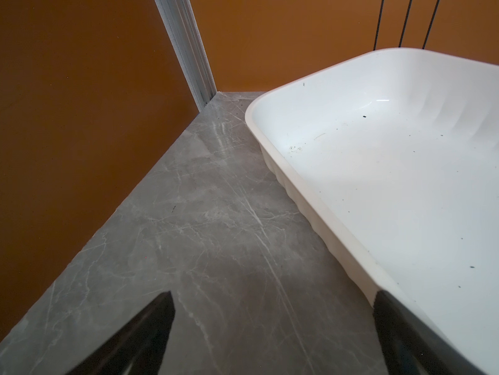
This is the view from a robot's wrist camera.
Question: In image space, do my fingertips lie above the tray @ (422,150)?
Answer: no

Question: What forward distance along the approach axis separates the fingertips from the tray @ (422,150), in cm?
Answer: 17.5 centimeters

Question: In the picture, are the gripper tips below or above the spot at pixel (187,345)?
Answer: above

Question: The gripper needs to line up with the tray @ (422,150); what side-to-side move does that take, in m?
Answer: 0.173 meters to the right

